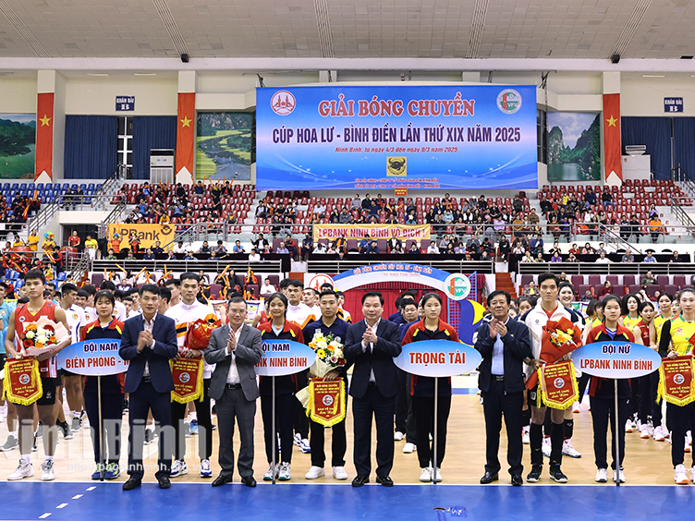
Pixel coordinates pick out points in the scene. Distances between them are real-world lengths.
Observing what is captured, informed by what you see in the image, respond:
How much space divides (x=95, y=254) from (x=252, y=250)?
4933 mm

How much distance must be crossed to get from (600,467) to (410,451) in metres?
2.27

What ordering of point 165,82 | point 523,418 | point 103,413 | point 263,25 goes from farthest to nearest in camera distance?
1. point 165,82
2. point 263,25
3. point 523,418
4. point 103,413

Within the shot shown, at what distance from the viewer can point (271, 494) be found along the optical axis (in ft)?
19.7

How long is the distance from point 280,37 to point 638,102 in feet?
53.1

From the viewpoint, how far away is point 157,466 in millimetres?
6868

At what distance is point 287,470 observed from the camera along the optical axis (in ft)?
21.1

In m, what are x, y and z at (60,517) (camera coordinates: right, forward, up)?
(-2.16, 5.44, -1.95)

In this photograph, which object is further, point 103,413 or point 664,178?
point 664,178

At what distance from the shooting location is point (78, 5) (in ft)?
83.2

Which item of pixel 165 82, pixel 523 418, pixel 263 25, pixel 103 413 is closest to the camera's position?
pixel 103 413

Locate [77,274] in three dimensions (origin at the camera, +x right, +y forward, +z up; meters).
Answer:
(-8.06, 21.45, -0.43)

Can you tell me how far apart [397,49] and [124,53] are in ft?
37.9

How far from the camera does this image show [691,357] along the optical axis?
6013 mm

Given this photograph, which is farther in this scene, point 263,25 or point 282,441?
point 263,25

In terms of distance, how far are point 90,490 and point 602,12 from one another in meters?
24.2

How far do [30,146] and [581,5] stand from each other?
958 inches

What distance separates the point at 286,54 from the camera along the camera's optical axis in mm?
29748

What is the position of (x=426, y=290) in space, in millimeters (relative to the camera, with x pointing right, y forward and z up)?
(2065, 18023, -782)

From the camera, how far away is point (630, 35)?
87.5 feet

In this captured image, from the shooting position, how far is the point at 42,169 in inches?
1230

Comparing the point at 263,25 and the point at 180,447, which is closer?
the point at 180,447

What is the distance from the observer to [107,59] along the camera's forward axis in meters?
30.8
